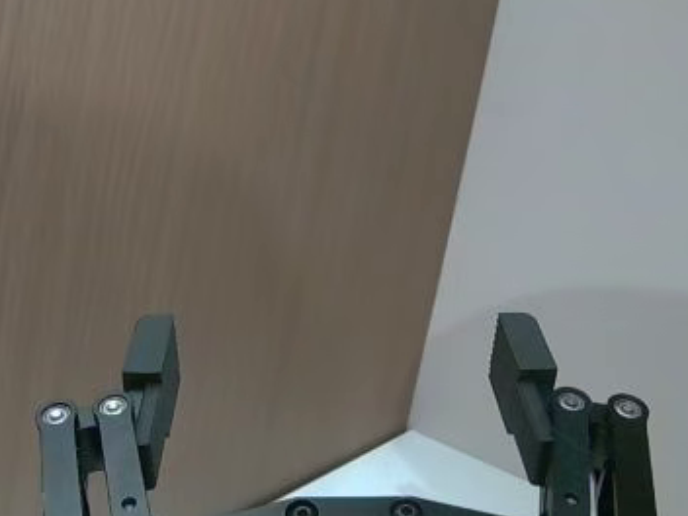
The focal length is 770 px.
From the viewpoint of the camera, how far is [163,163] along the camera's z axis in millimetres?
460

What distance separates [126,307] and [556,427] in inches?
14.05

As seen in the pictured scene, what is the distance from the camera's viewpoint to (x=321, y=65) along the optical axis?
0.57 meters

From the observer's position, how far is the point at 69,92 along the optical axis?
1.271 ft

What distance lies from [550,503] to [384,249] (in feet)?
1.95

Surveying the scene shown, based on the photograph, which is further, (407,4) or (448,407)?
(448,407)

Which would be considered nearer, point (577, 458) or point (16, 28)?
point (577, 458)

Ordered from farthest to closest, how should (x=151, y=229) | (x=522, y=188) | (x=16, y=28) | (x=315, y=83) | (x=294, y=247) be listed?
(x=522, y=188) > (x=294, y=247) > (x=315, y=83) > (x=151, y=229) > (x=16, y=28)

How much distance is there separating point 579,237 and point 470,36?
232 millimetres

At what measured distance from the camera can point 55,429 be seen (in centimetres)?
15.6

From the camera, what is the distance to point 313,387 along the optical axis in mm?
703

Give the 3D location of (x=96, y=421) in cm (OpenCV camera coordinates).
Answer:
(-5.1, 3.3, 16.0)

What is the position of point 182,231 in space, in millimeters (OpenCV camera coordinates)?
(-104, -17, 494)

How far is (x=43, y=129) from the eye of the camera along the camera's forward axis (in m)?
0.38

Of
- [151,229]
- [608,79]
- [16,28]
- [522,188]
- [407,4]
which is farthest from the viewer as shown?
[522,188]

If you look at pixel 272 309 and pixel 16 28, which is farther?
pixel 272 309

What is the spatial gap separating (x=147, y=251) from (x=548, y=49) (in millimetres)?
500

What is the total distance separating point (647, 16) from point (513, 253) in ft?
0.89

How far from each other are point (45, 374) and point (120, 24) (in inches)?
7.86

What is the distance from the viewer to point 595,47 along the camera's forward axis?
76.0cm

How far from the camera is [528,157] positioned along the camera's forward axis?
0.81 meters

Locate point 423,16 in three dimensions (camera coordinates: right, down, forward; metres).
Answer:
(0.071, -0.217, 0.678)

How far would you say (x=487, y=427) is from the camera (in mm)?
866
